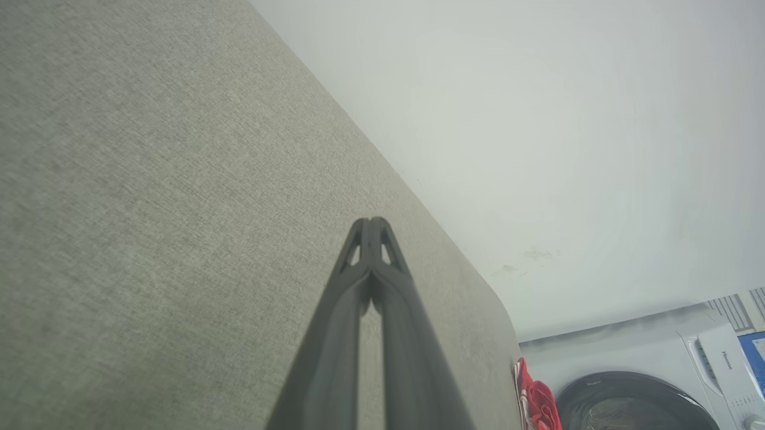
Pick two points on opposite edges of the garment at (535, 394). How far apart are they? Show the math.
True span ≈ 5.7 cm
Endpoints: (519, 399), (551, 391)
Span in pixels = sqrt((551 - 519)^2 + (399 - 391)^2) = 33 px
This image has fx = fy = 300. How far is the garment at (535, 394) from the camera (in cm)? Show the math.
Depth = focal length * true span / span in pixels = 300 * 5.7 / 33 = 51.8 cm
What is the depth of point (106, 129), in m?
0.154
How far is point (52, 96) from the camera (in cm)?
13.9
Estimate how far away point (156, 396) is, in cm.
13.0
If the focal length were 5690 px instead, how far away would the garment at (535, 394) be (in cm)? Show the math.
Depth = focal length * true span / span in pixels = 5690 * 5.7 / 33 = 982.8 cm
